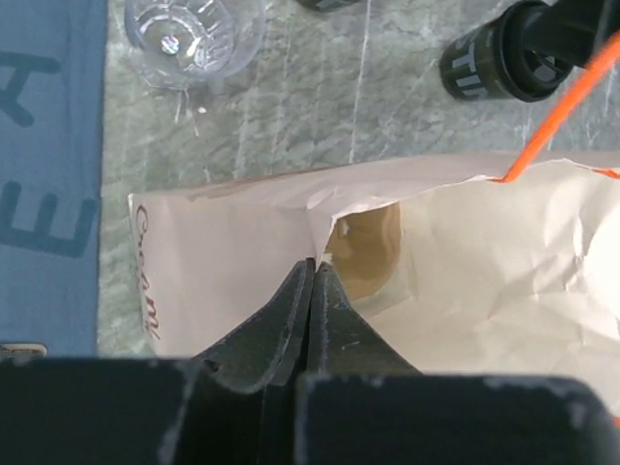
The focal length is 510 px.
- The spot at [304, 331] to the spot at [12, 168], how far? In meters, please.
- roughly 0.321 m
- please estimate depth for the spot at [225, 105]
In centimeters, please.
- roughly 40.8 cm
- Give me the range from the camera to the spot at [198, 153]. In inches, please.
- roughly 15.8 in
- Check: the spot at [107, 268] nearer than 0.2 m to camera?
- no
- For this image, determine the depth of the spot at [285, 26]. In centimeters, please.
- roughly 42.7 cm
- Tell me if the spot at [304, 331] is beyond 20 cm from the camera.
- no
